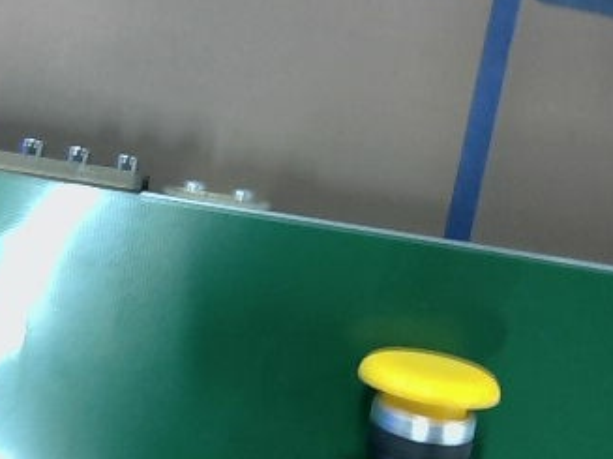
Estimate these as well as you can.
1. Pixel (203,396) and pixel (119,45): which one is nearer to the camera?
[1] pixel (119,45) [2] pixel (203,396)
2
2. depth from camera for pixel (42,171)
[1] 121.0 cm [2] 27.3 cm [3] 73.6 cm [4] 44.8 cm
2
3. Which has more distance from the camera: pixel (64,145) or pixel (327,358)?
[1] pixel (327,358) [2] pixel (64,145)
2
4. I'm wondering how far pixel (42,171) is from pixel (119,45).
[1] 7.8 cm [2] 4.7 cm
1
5. Figure out whether pixel (0,364) or pixel (212,2) is nearer the camera.
[1] pixel (0,364) [2] pixel (212,2)
1
